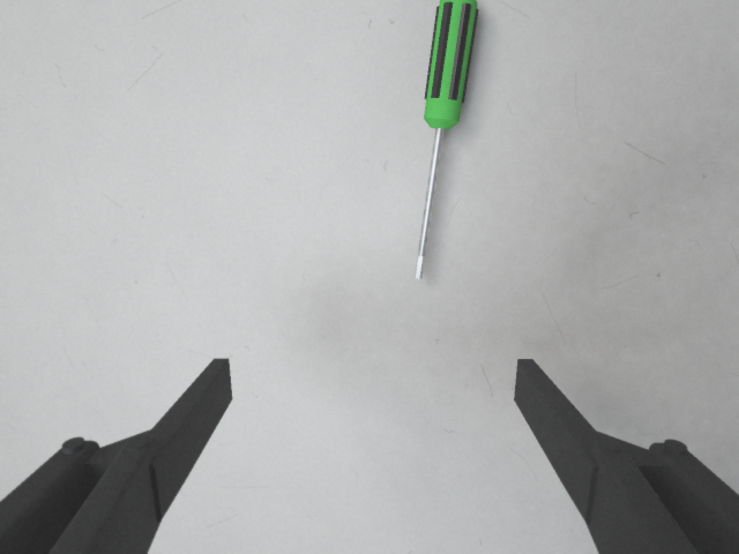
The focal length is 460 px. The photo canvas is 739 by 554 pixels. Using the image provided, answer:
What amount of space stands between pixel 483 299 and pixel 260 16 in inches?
6.05

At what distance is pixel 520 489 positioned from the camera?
20.7 centimetres

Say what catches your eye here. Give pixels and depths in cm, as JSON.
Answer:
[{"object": "screwdriver", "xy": [446, 90], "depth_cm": 16.6}]

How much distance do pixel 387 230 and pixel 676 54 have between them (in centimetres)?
11.9

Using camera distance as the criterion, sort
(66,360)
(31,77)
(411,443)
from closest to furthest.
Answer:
(411,443)
(31,77)
(66,360)

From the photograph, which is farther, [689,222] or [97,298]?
[97,298]

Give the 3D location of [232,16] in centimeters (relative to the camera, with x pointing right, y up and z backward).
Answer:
(-6.0, 11.4, -19.9)

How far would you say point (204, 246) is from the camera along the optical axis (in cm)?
23.0

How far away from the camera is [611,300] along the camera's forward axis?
0.583ft

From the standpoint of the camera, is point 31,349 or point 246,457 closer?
point 246,457

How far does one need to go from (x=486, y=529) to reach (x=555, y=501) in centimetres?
3.6

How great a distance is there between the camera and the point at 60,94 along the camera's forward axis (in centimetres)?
23.7

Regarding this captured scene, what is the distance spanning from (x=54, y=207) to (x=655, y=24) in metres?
0.29

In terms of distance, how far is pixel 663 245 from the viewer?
0.552 ft

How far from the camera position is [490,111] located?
0.578ft

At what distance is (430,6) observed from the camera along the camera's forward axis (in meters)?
0.17

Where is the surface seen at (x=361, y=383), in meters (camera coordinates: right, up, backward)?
(-0.004, -0.051, -0.220)

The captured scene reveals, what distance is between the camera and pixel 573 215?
175mm
